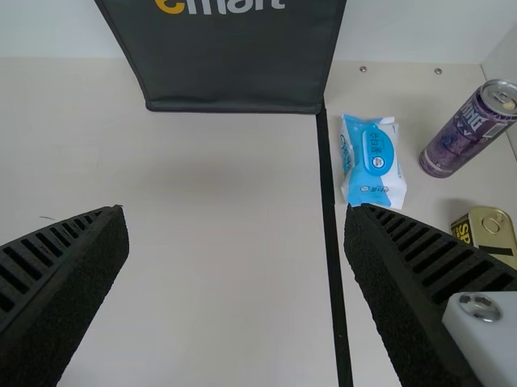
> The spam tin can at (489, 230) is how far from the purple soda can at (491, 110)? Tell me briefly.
6.2 inches
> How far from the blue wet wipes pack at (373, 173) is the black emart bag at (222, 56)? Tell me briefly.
Roughly 10.4 inches in a straight line.
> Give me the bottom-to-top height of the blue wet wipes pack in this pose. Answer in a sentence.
I'd say 2.3 inches.
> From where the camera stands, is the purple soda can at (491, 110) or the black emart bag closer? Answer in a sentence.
That's the purple soda can.
